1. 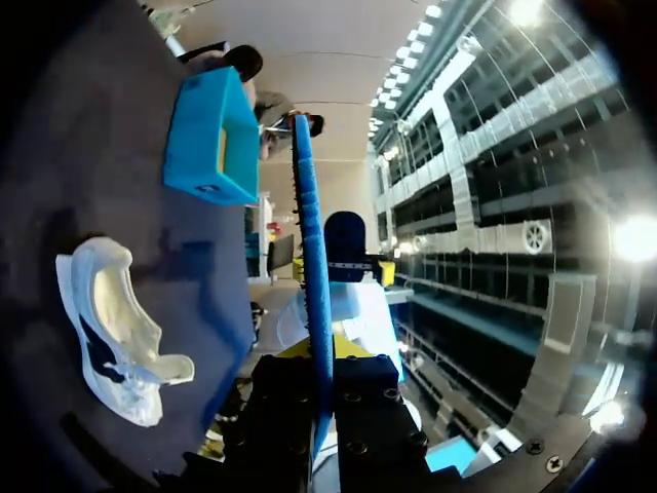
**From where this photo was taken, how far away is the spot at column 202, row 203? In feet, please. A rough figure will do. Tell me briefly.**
The spot at column 202, row 203 sits about 2ft away.

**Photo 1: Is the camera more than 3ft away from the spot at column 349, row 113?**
Yes

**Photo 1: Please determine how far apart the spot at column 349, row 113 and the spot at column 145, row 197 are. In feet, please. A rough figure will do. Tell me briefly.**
It comes to 8ft.

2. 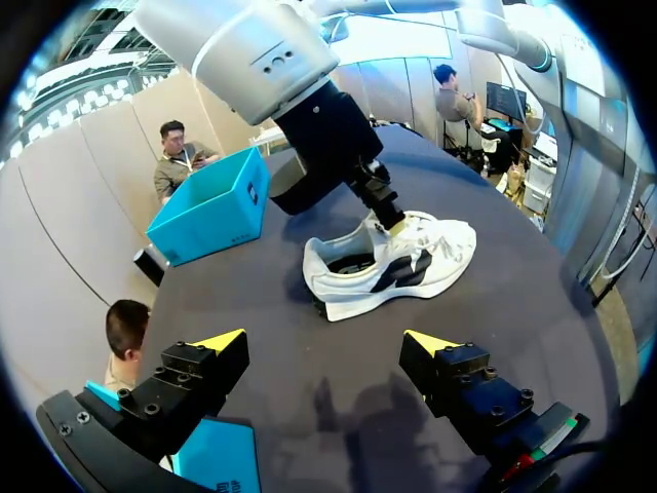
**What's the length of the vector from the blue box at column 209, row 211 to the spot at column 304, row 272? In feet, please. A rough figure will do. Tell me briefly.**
roughly 1ft

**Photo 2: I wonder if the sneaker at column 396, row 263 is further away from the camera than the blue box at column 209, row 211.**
No

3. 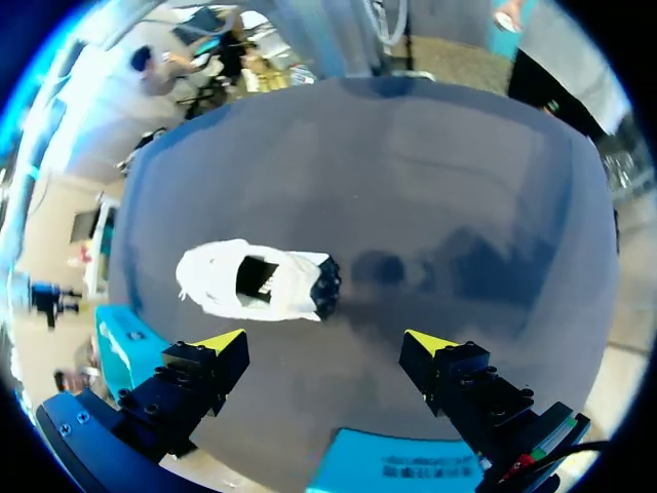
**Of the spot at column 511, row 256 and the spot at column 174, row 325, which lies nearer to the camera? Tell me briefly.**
I'd say the spot at column 511, row 256.

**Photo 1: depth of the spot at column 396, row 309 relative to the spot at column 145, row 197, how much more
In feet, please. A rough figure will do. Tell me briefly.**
It's 23ft farther away.

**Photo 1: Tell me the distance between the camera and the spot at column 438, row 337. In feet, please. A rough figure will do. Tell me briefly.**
About 18ft from the camera.

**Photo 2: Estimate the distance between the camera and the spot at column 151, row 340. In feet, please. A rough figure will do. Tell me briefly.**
It's roughly 1ft from the lens.

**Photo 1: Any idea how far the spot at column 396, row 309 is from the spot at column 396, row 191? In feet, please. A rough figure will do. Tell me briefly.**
Straight line: 14ft.

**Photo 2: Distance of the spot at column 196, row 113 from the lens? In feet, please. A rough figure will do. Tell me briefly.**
Somewhere near 6ft.

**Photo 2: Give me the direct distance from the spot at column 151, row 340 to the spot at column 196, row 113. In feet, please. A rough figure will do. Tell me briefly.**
It comes to 9ft.

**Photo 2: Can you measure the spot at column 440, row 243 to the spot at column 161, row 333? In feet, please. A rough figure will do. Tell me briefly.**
Around 2ft, point to point.

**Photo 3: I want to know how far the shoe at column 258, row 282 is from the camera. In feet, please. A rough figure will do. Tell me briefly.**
About 1ft from the camera.

